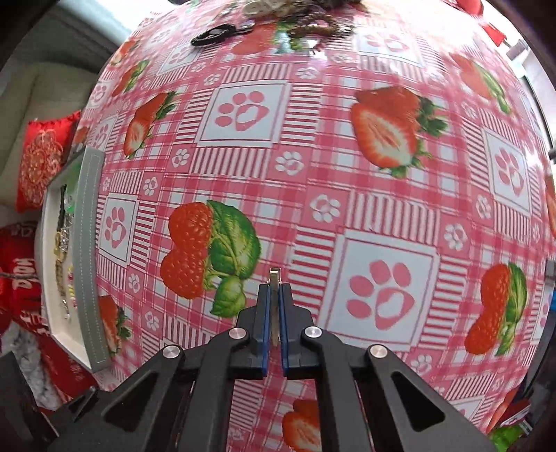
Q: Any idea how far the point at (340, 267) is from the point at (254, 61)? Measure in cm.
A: 20.7 centimetres.
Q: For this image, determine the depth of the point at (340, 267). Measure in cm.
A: 13.0 centimetres.
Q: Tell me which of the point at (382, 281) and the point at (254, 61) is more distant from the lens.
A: The point at (254, 61).
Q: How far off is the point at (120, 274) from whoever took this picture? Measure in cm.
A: 18.2 centimetres.
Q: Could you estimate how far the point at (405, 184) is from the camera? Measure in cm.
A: 12.1 centimetres.
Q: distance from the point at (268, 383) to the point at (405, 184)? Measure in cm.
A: 17.4 centimetres.
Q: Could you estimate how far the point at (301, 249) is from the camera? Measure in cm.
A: 13.7 centimetres.
